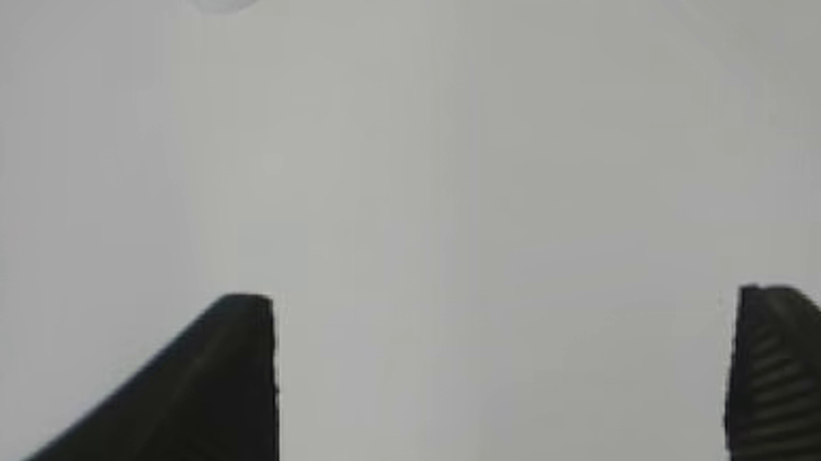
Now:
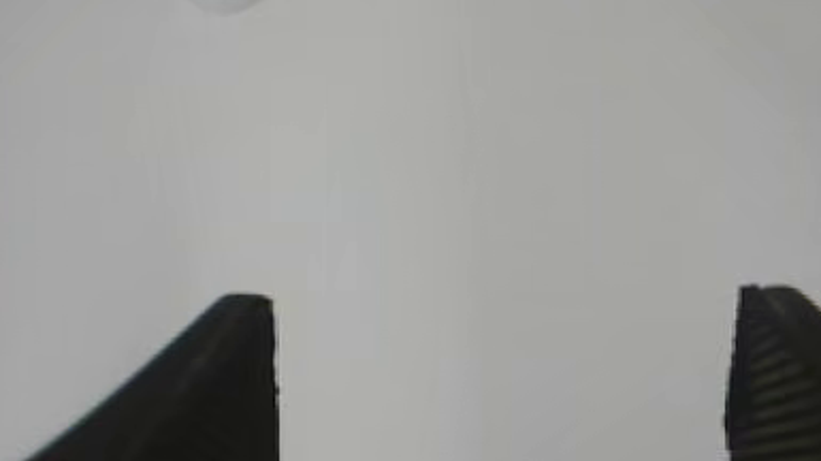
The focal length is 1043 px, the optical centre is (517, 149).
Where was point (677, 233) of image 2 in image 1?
[678, 234]
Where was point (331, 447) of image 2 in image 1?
[332, 449]
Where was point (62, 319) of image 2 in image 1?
[62, 321]
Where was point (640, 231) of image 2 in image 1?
[641, 232]
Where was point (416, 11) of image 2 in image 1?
[417, 11]
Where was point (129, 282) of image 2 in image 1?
[128, 284]
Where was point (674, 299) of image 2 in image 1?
[676, 301]
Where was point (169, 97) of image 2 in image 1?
[168, 97]
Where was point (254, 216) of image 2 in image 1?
[254, 217]
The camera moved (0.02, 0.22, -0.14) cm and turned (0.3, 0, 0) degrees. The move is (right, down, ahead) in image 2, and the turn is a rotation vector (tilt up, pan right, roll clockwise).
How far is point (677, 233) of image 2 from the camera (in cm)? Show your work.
Match in image 1: (678, 234)
Lens distortion: small
With the camera's turn undone = (678, 234) rotated by (-0.3, 0, 0) degrees = (678, 239)
Disparity in y = 239 − 233 = 6 px, too small to triangulate
Depth by eye ≈ 39.6 cm
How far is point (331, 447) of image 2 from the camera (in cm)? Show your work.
Match in image 1: (332, 449)
Lens distortion: small
With the camera's turn undone = (332, 449) rotated by (-0.3, 0, 0) degrees = (332, 455)
Disparity in y = 455 − 447 = 8 px, too small to triangulate
Depth by eye ≈ 33.8 cm
